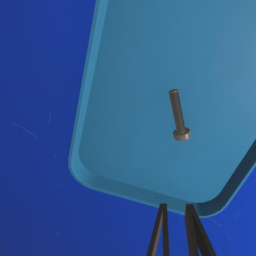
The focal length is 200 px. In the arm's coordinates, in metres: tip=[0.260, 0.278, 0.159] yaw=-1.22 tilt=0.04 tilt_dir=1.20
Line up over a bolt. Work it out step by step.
Bolt: at (178, 116)
Where the gripper would land: (169, 114)
Gap right in the picture ≈ 0.008 m
Gap up in the picture ≈ 0.002 m
Picture right, in the arm's axes = (cos(yaw), sin(yaw)) = (cos(-1.22), sin(-1.22)) = (0.344, -0.939)
Picture up, in the arm's axes = (-sin(yaw), cos(yaw)) = (0.939, 0.344)
Move = gap right * picture right + gap up * picture up = 0.008 * (0.344, -0.939) + 0.002 * (0.939, 0.344) = (0.005, -0.007) m
New position = tip + move = (0.260, 0.278) + (0.005, -0.007) = (0.265, 0.271) m
Length of the move = sqrt(0.005^2 + (-0.007)^2) = 0.009 m
Already lined up (within 0.02 m)? 0.009 < 0.02, so yes
